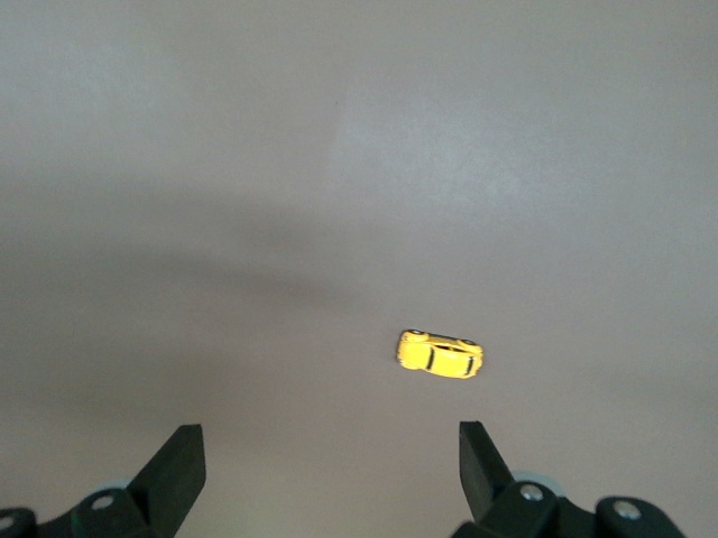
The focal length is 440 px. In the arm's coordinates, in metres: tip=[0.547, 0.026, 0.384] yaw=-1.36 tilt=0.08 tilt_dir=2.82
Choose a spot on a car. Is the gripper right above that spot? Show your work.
Car: at (434, 353)
Where the gripper would land: (362, 262)
Gap right in the image ~ 0.088 m
Gap up in the image ~ -0.108 m
Image right, in the arm's axes = (cos(yaw), sin(yaw)) = (cos(-1.36), sin(-1.36)) = (0.209, -0.978)
Image up, in the arm's axes = (-sin(yaw), cos(yaw)) = (0.978, 0.209)
Move = gap right * image right + gap up * image up = 0.088 * (0.209, -0.978) + (-0.108) * (0.978, 0.209) = (-0.087, -0.109) m
Target = tip + move = (0.547, 0.026) + (-0.087, -0.109) = (0.460, -0.083) m
Length of the move = sqrt((-0.087)**2 + (-0.109)**2) = 0.139 m
Lined up (within 0.02 m)? 0.139 >= 0.02, so no
